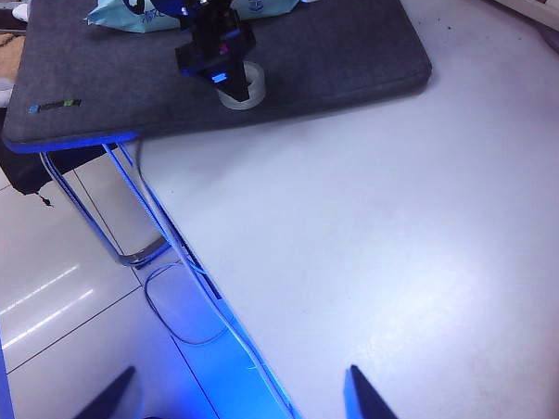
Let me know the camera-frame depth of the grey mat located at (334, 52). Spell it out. Four hundred nineteen millimetres.
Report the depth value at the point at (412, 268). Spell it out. Three hundred fourteen millimetres.
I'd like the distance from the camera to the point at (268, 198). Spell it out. Three hundred sixty-one millimetres.
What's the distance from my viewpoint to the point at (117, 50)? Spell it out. Four hundred thirty-six millimetres.
